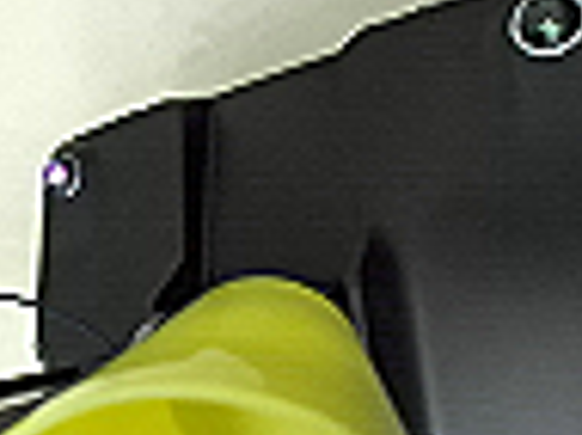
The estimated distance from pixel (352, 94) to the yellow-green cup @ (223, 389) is 42cm.
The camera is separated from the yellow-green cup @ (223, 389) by 10cm.
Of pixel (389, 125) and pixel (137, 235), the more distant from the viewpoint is pixel (137, 235).
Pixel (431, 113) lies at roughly 46cm from the camera.
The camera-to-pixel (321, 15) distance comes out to 85cm.
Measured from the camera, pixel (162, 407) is 16cm away.
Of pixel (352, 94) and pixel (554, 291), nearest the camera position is pixel (554, 291).
